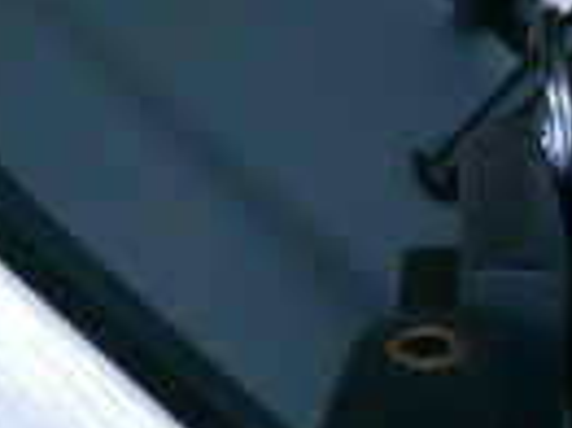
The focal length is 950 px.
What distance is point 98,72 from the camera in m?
0.30

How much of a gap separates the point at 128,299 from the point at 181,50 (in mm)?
77

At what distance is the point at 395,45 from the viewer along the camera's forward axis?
0.29 meters

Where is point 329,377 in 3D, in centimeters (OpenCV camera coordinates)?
(1.4, 4.9, 29.1)

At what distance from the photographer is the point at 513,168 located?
0.09 m

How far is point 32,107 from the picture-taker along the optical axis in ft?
1.01

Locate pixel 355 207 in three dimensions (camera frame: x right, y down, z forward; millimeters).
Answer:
(22, -2, 289)

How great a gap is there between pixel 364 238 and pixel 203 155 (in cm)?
5.5

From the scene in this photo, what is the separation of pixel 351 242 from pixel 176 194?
0.06 meters

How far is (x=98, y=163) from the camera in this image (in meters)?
0.30

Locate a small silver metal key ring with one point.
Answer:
(552, 80)

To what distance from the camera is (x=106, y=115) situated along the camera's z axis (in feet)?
0.99

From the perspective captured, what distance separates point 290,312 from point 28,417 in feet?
0.28

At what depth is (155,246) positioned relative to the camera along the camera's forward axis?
300mm

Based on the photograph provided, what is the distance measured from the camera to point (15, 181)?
308 millimetres
